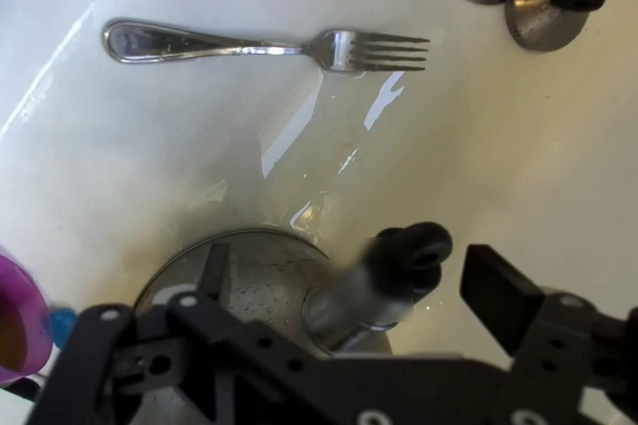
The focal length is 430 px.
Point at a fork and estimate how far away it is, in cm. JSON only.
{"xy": [140, 42], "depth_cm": 26.0}
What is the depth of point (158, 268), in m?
0.32
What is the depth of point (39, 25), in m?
0.24
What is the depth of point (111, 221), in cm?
29.4
